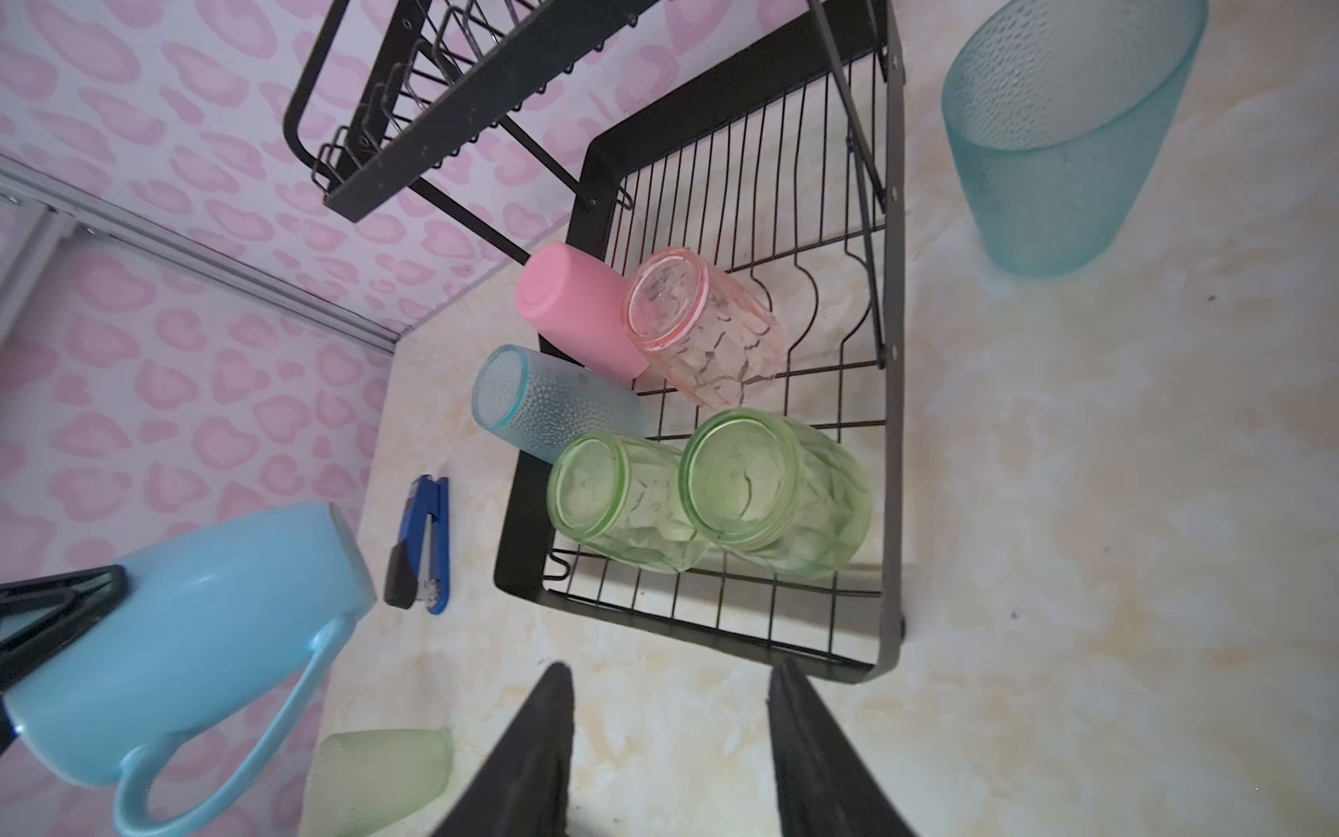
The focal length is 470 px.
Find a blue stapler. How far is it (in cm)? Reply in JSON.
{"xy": [420, 556], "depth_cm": 52.1}
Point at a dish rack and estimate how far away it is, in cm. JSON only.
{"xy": [750, 172], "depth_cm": 41.5}
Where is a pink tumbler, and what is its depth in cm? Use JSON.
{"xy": [569, 291], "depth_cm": 32.8}
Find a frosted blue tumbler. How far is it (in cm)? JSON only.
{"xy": [1067, 79], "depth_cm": 21.7}
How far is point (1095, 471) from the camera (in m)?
0.23
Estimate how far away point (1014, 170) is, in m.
0.19
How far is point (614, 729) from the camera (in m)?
0.35
